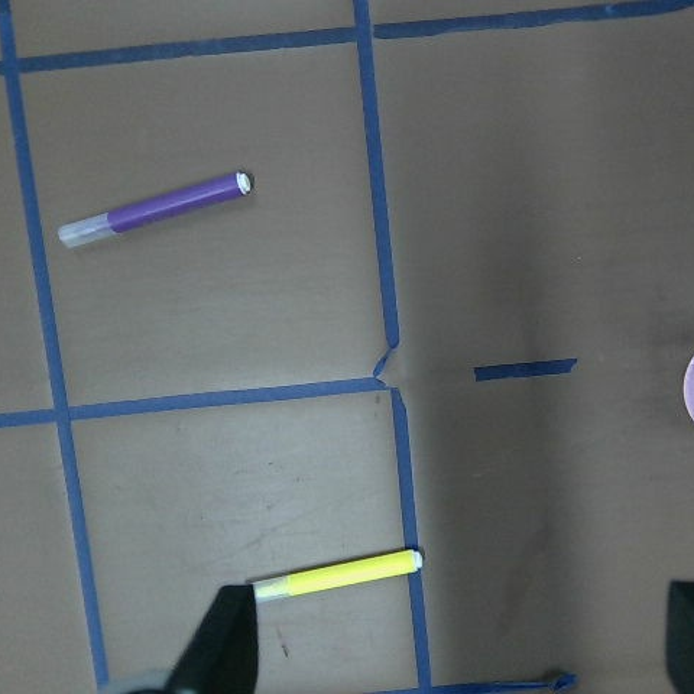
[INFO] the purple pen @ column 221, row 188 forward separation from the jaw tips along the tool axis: 31.0cm
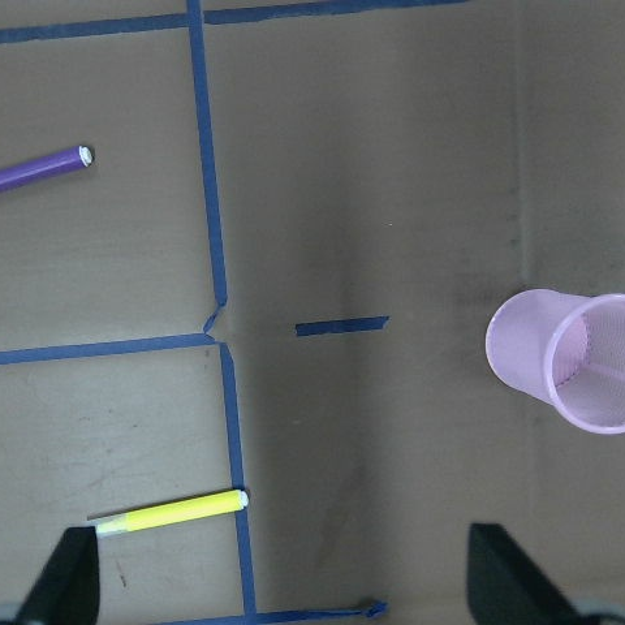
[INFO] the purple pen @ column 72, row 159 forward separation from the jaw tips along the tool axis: 30.5cm
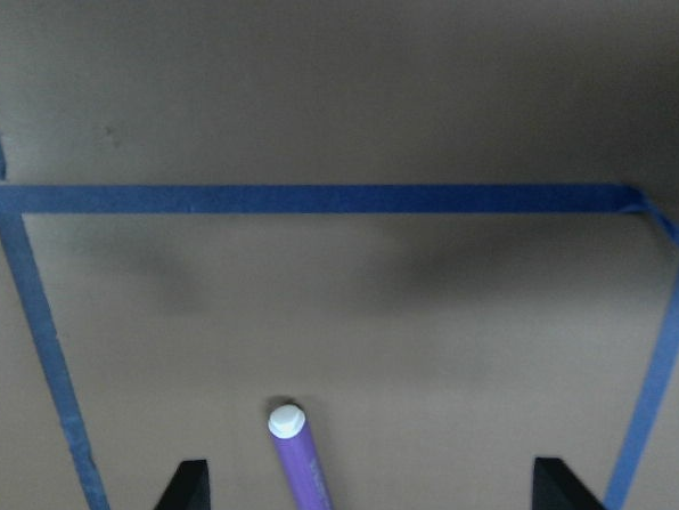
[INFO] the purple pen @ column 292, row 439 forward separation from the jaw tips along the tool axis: 5.0cm
